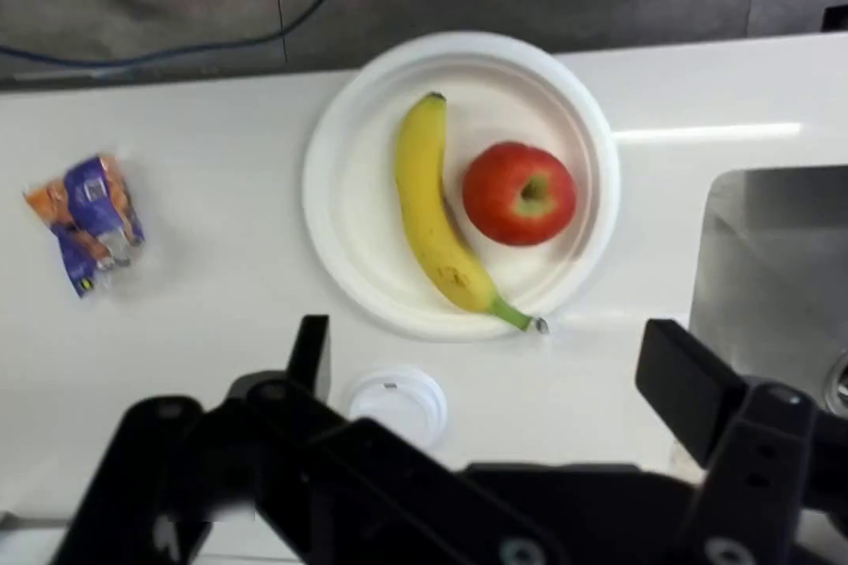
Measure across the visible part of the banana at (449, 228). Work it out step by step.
Actual size ≈ 15.7 cm
Edges: (405, 116), (483, 313)
Apparent size = √((483 - 405)² + (313 - 116)²) = 212 px
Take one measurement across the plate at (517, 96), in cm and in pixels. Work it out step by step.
Actual size ≈ 22.6 cm
Edges: (360, 305), (564, 67)
Apparent size = √((564 - 360)² + (305 - 67)²) = 313 px
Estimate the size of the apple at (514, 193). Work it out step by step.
Actual size ≈ 7.7 cm
Edges: (464, 177), (573, 213)
Apparent size = √((573 - 464)² + (213 - 177)²) = 115 px
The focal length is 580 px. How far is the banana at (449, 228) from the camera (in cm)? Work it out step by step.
Distance = focal length × actual size / apparent size = 580 × 15.7 / 212 = 43.0 cm
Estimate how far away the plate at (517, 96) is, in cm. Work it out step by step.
Distance = focal length × actual size / apparent size = 580 × 22.6 / 313 = 41.9 cm
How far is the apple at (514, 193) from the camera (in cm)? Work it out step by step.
Distance = focal length × actual size / apparent size = 580 × 7.7 / 115 = 38.8 cm
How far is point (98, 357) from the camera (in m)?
0.534
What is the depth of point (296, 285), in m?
0.478
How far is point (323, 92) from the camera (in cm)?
42.1
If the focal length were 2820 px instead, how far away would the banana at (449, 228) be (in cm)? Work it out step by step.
Distance = focal length × actual size / apparent size = 2820 × 15.7 / 212 = 208.8 cm
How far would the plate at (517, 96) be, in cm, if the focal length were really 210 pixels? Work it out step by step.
Distance = focal length × actual size / apparent size = 210 × 22.6 / 313 = 15.2 cm
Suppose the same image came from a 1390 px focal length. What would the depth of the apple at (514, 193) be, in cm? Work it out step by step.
Distance = focal length × actual size / apparent size = 1390 × 7.7 / 115 = 93.1 cm
